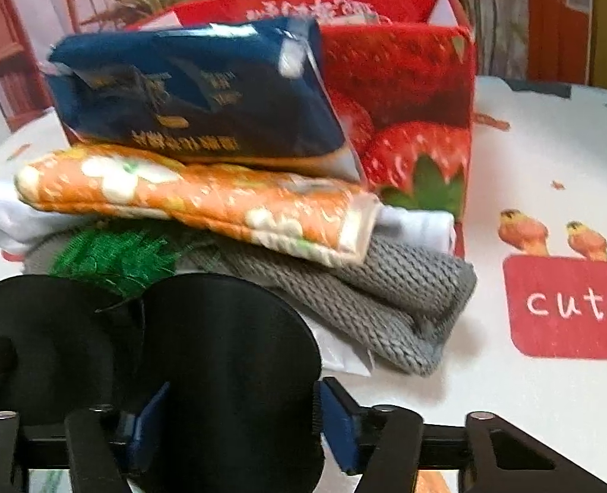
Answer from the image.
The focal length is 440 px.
**Question:** i need the depth for point column 396, row 374
**Answer:** Estimated at 8.1 in.

**Question:** So how far is point column 497, row 305 from point column 500, row 35?
**Answer:** Around 21.0 in, point to point.

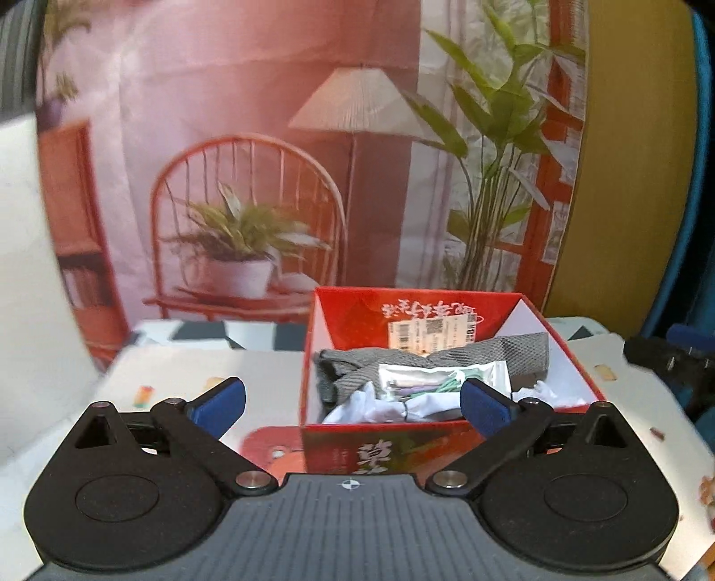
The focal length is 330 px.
**Question:** i need the depth for point column 579, row 241
**Answer:** Estimated at 25.1 in.

**Question:** So how far is point column 571, row 187 from point column 579, row 241?
**Answer:** Around 5.1 in, point to point.

